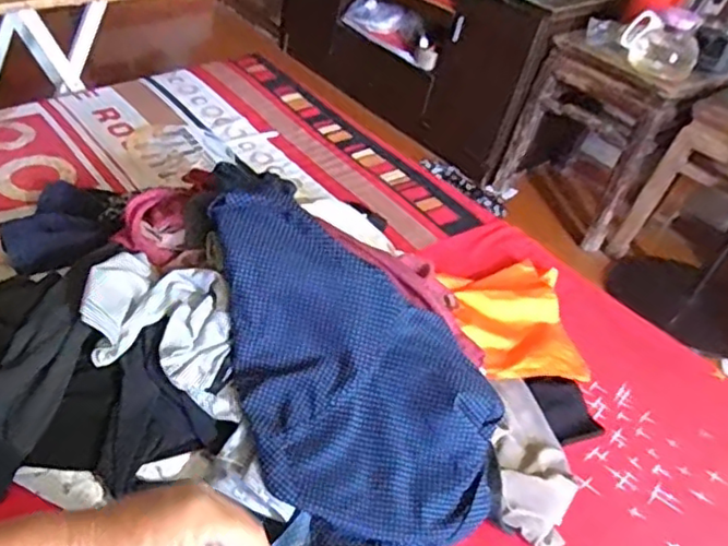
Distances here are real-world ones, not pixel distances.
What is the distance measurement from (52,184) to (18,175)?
0.080m

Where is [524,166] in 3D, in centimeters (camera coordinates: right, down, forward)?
(56.7, -38.6, 267.1)

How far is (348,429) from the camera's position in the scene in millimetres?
780

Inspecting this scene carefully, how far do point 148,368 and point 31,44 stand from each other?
1.400 meters

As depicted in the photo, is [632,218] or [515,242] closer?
[515,242]

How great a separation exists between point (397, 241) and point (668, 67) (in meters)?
1.303

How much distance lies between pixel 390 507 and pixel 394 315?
8.94 inches

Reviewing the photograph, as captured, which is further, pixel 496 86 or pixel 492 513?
pixel 496 86

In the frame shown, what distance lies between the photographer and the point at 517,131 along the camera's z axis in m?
2.317

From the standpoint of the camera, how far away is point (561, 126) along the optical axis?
8.717ft

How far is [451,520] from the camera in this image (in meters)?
0.766

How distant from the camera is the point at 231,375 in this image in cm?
80.6

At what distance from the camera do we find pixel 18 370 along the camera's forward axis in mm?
741

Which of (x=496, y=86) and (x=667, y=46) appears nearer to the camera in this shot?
(x=667, y=46)

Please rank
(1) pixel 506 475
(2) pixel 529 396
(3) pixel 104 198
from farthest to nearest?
1. (3) pixel 104 198
2. (2) pixel 529 396
3. (1) pixel 506 475

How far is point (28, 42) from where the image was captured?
1765mm

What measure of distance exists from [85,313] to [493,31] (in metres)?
1.853

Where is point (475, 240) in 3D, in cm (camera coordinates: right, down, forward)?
(19.1, -5.5, 128.9)

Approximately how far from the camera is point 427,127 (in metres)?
2.670

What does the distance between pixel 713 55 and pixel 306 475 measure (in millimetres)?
1979

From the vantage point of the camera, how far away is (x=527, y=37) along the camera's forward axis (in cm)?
218.6

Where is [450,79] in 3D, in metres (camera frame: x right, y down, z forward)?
(0.278, -0.676, 2.513)

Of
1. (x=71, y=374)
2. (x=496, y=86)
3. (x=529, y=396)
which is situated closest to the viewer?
(x=71, y=374)
